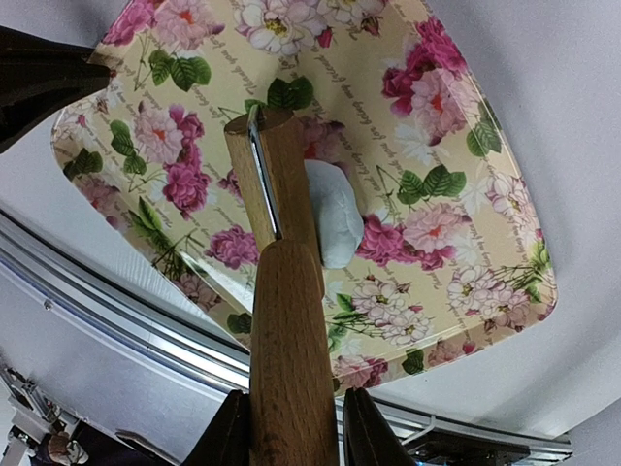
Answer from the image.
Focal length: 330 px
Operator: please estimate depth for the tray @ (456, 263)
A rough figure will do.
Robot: Roughly 19 centimeters
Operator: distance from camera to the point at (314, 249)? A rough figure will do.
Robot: Roughly 15 centimeters
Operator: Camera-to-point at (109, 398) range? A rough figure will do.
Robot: Roughly 40 centimeters
